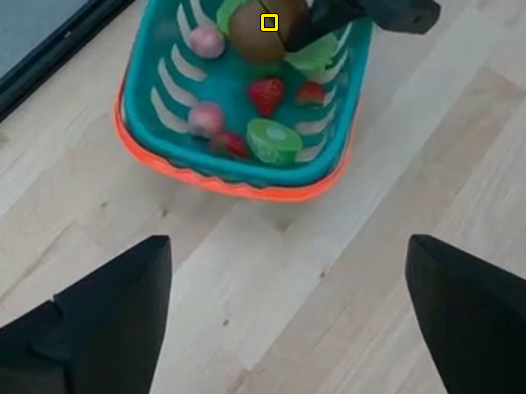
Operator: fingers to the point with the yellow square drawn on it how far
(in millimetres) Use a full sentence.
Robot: From the fingertips, the distance to the point with the yellow square drawn on it comes to 297 millimeters.
